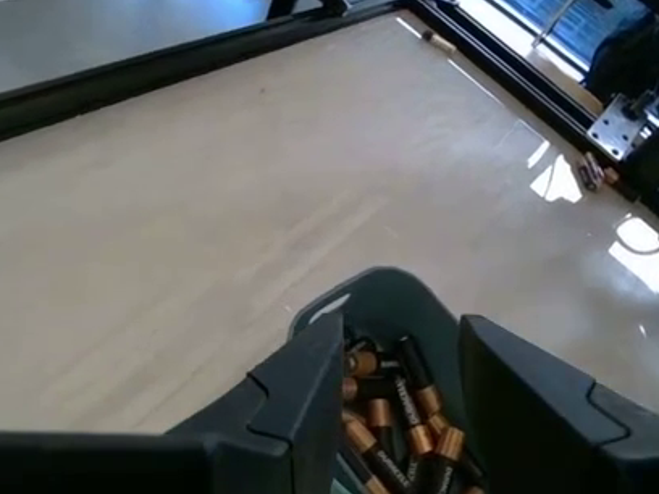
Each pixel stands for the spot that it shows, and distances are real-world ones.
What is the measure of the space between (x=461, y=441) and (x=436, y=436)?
1.4 centimetres

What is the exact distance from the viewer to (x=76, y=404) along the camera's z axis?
257 millimetres

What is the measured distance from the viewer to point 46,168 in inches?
12.93

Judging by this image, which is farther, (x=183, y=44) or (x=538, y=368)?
(x=183, y=44)

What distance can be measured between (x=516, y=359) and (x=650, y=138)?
62.3 centimetres

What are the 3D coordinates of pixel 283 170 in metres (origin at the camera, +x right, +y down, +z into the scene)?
(-0.036, -0.060, 0.408)

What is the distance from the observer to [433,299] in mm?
303

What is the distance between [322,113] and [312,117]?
0.014 meters

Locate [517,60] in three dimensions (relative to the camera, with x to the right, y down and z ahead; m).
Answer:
(0.240, -0.238, 0.661)

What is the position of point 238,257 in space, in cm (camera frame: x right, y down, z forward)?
(-6.0, 0.7, 34.4)

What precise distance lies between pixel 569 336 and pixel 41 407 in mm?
375

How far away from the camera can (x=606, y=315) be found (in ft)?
1.497

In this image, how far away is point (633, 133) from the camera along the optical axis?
64.8cm

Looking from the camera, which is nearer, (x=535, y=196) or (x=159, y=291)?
(x=159, y=291)

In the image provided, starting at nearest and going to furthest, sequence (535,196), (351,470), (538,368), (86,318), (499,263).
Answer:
(538,368)
(351,470)
(86,318)
(499,263)
(535,196)

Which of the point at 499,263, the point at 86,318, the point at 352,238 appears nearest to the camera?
the point at 86,318

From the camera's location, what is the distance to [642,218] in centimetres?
58.0

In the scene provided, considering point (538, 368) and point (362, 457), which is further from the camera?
point (362, 457)

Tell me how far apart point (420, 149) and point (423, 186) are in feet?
0.163

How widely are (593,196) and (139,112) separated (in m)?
0.469

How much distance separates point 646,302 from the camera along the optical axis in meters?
0.491

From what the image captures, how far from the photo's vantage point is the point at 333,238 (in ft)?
1.269

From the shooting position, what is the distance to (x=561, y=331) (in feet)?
1.385
